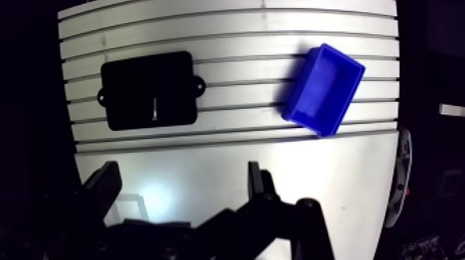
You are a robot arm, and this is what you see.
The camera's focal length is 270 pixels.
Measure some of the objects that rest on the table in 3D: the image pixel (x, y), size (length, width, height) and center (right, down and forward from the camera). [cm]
1. blue plastic bin: [326, 86]; [16.7, 11.4, 7.2]; [17.9, -8.1, 50.6] cm

